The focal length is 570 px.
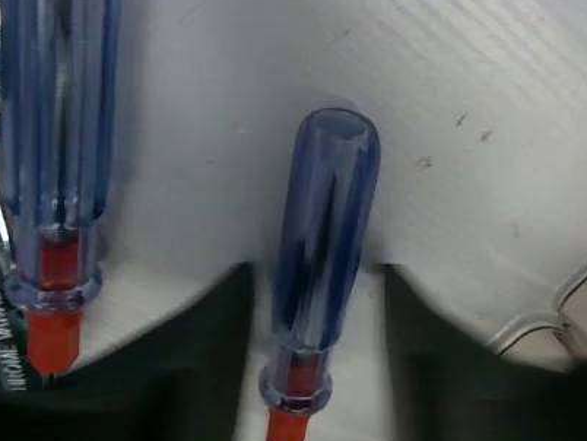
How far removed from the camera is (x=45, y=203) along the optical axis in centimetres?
12.1

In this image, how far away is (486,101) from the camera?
0.128m

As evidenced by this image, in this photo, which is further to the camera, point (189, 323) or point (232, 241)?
point (232, 241)

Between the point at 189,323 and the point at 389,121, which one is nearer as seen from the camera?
the point at 189,323

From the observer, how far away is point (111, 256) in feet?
0.478

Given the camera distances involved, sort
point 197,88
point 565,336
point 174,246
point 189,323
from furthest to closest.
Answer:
point 565,336
point 174,246
point 197,88
point 189,323

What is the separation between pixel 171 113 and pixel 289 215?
1.35 inches

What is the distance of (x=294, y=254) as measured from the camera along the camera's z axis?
12.9 centimetres

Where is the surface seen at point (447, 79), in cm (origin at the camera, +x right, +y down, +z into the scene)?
(3.5, -3.2, 12.5)

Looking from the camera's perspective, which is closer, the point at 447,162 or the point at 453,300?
the point at 447,162

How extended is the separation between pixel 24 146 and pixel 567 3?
116 millimetres

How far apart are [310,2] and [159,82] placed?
0.036m

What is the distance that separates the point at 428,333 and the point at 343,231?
0.124ft

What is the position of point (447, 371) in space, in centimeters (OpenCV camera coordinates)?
(2.1, 2.0, 7.5)

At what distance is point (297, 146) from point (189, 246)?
3.9 cm

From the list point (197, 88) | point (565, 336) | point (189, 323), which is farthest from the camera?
point (565, 336)

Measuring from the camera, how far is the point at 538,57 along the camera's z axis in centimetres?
12.3

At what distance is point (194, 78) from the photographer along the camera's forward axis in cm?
12.3

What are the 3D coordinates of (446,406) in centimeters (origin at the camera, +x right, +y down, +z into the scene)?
(1.6, 1.9, 5.8)

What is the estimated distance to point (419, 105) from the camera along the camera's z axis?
0.128m

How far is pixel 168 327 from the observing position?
0.100 meters

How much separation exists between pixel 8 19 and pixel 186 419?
77 mm

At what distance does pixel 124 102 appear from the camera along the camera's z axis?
0.413ft
